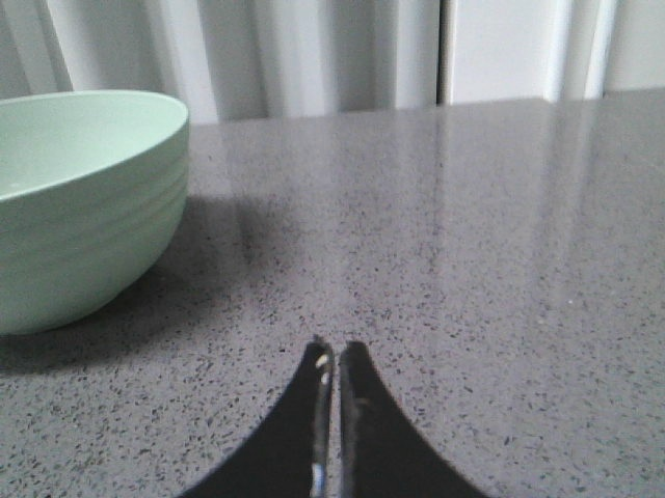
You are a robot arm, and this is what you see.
- The bowl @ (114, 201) within 30cm of the fingers' ends?
(1) No (2) Yes
- (2) Yes
